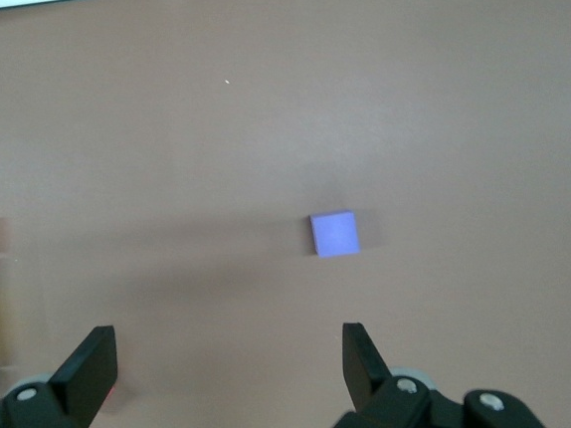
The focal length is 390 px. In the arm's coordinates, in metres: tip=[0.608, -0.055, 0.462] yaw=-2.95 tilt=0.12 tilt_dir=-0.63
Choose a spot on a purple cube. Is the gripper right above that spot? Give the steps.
Purple cube: pixel (334, 234)
Spot straight below the gripper: (269, 219)
Offset right in the picture ≈ 0.098 m
Offset up in the picture ≈ -0.017 m
Picture right, in the arm's axes = (cos(yaw), sin(yaw)) = (cos(-2.95), sin(-2.95)) = (-0.982, -0.190)
Picture up, in the arm's axes = (-sin(yaw), cos(yaw)) = (0.190, -0.982)
Move = offset right · picture right + offset up · picture up = 0.098 · (-0.982, -0.190) + (-0.017) · (0.190, -0.982) = (-0.099, -0.002) m
Goal = tip + move = (0.608, -0.055) + (-0.099, -0.002) = (0.509, -0.057) m
Distance to move = √((-0.099)² + (-0.002)²) = 0.099 m
Lined up (within 0.02 m)? 0.099 ≥ 0.02, so no
